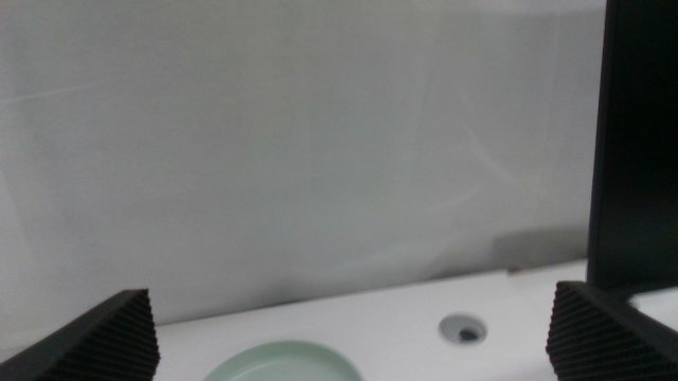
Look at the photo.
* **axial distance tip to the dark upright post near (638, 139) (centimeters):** 30.1
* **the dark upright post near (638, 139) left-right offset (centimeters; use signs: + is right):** 24.6
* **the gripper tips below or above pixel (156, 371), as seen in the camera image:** above
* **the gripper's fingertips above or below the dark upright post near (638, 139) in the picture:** below
